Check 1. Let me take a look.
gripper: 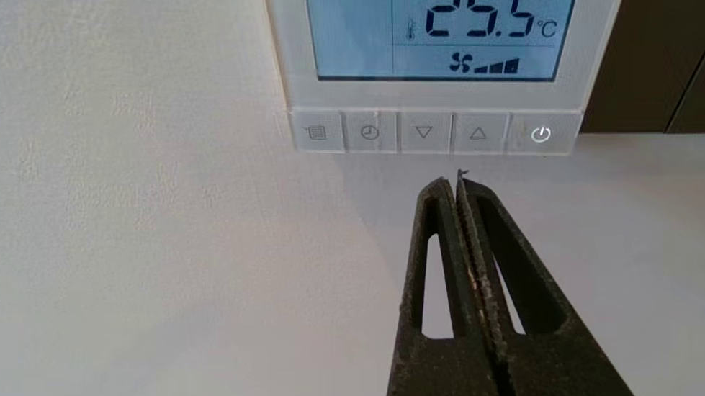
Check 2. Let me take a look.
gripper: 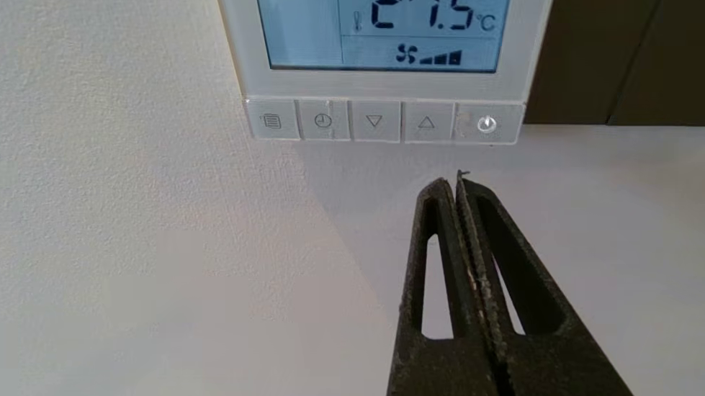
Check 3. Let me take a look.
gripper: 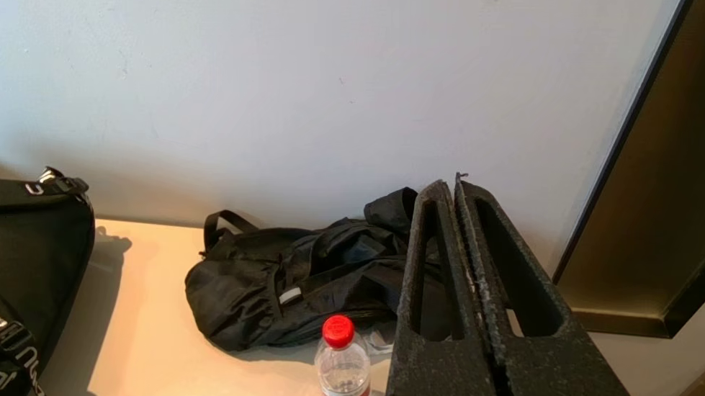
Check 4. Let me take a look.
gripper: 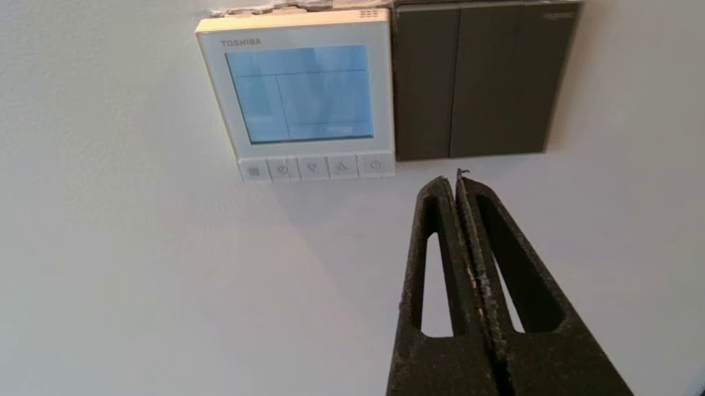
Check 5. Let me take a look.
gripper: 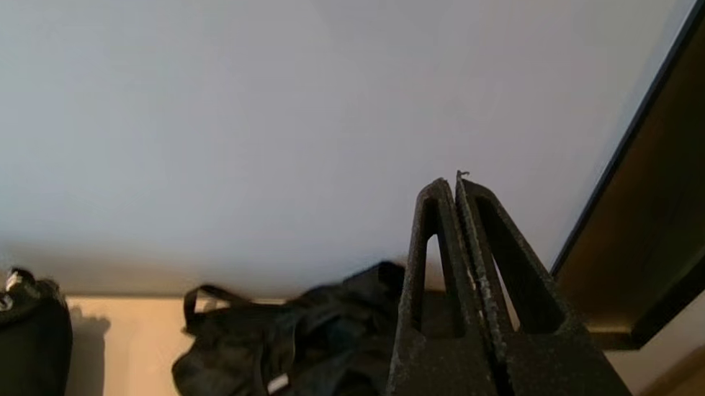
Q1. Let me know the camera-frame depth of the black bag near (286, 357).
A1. Approx. 72.5 cm

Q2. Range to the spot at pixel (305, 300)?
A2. Approx. 82.3 cm

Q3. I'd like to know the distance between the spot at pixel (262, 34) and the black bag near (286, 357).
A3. Approx. 47.5 cm

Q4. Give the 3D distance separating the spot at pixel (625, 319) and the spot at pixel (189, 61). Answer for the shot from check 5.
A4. Approx. 96.3 cm

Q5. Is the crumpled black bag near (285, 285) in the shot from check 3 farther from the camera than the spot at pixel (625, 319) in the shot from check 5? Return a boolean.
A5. False

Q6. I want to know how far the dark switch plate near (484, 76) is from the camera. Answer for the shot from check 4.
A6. Approx. 23.0 cm

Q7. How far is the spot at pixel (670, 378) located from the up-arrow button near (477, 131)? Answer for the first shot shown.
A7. Approx. 24.7 cm

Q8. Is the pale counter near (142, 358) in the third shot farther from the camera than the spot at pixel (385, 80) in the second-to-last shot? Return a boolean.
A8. True

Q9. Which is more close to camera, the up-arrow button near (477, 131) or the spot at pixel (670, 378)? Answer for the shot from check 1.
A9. The up-arrow button near (477, 131)

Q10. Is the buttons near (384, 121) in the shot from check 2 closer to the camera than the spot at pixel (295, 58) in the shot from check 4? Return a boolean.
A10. True

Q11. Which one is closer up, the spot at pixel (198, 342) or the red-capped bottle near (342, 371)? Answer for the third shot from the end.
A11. The red-capped bottle near (342, 371)

